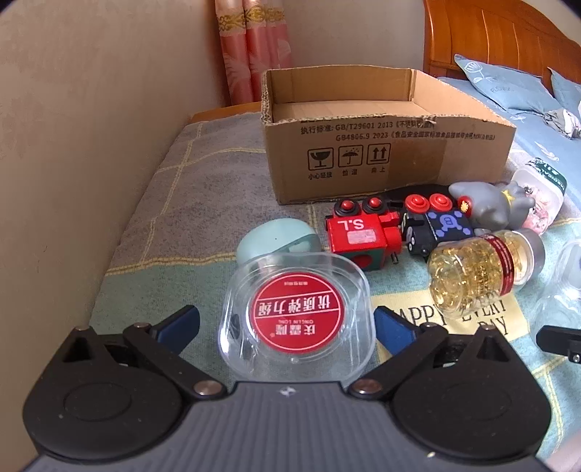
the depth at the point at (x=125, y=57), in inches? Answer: About 8.9 inches
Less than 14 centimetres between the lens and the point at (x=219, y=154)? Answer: No
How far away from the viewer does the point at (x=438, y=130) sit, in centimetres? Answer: About 18.7 centimetres
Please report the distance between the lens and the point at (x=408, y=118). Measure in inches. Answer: About 7.1 inches
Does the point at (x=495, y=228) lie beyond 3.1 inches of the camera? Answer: Yes
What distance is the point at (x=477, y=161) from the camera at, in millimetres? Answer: About 210 millimetres
